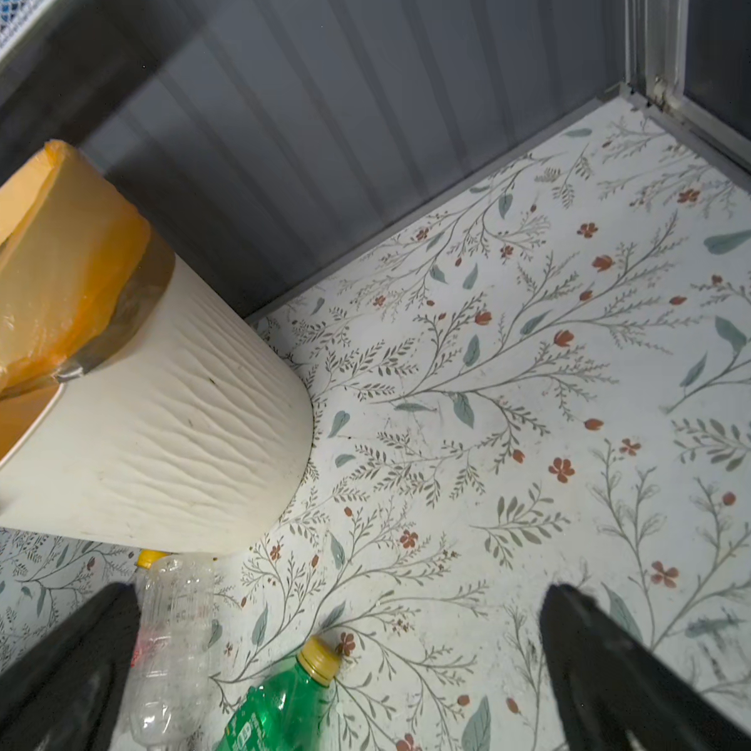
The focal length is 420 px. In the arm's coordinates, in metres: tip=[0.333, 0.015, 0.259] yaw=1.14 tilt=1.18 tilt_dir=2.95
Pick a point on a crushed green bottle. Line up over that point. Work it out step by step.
Crushed green bottle: pixel (276, 721)
Where the gripper would land: (535, 667)
Error right in the picture ≈ -0.177 m
Error up in the picture ≈ -0.024 m
Picture right, in the arm's axes = (cos(yaw), sin(yaw)) = (cos(1.14), sin(1.14)) = (0.418, 0.909)
Picture up, in the arm's axes = (-sin(yaw), cos(yaw)) = (-0.909, 0.418)
Move = error right × picture right + error up × picture up = -0.177 × (0.418, 0.909) + (-0.024) × (-0.909, 0.418) = (-0.052, -0.171) m
New position = tip + move = (0.333, 0.015) + (-0.052, -0.171) = (0.281, -0.156) m
Length of the move = √((-0.052)² + (-0.171)²) = 0.179 m
Lined up before the move (within 0.02 m)? 0.179 ≥ 0.02, so no
